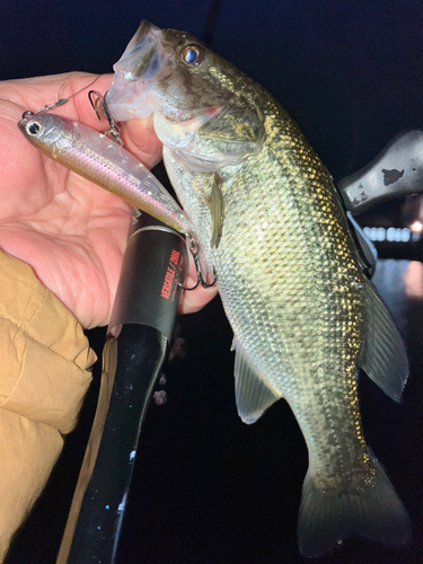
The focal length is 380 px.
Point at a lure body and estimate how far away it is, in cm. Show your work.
Location: (104, 165)
Edge pixels: (25, 117), (190, 223)
Apparent size = sqrt((190 - 25)^2 + (223 - 117)^2) = 196 px
True size ≈ 8.5 cm
Depth = focal length * true size / apparent size = 380 * 8.5 / 196 = 16.5 cm
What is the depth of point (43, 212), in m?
0.22
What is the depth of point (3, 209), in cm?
19.9
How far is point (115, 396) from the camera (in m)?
0.17
